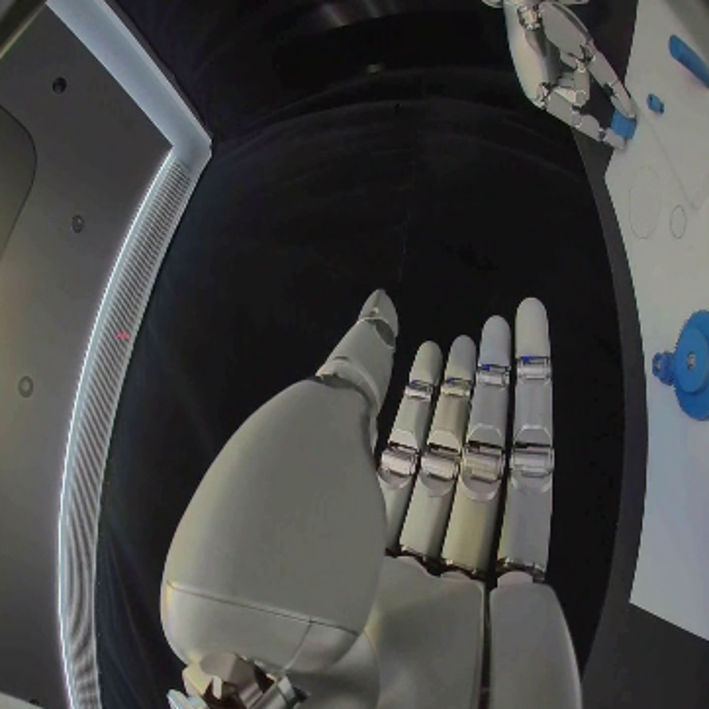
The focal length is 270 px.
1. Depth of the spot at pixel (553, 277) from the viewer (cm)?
Roughly 37.8 cm from the viewpoint.
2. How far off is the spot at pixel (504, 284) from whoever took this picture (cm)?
Its depth is about 40.9 cm.
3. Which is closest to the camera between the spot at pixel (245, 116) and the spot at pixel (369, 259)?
Going with the spot at pixel (369, 259).
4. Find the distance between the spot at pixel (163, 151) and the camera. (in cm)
112.3 cm.
